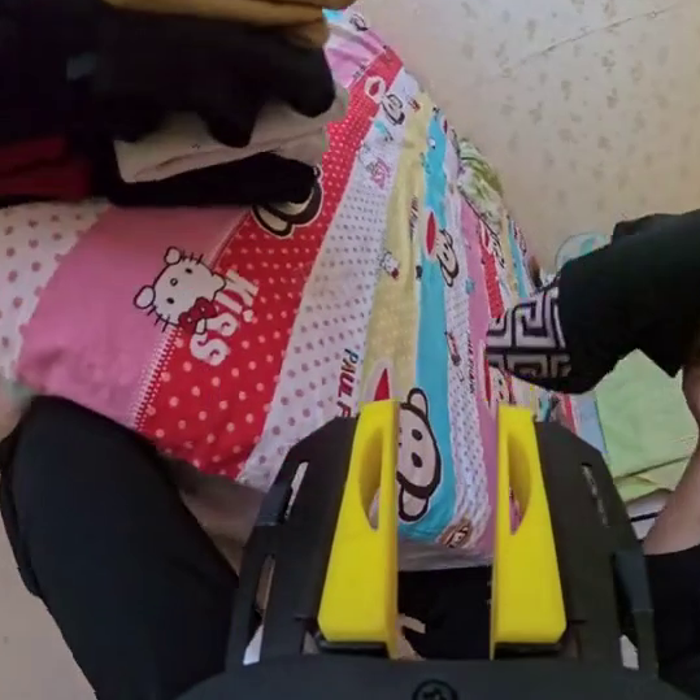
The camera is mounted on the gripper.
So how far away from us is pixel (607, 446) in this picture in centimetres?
~208.5 cm.
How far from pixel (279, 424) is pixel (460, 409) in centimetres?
~46.2 cm.
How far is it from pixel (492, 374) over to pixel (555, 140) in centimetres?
~155.8 cm.
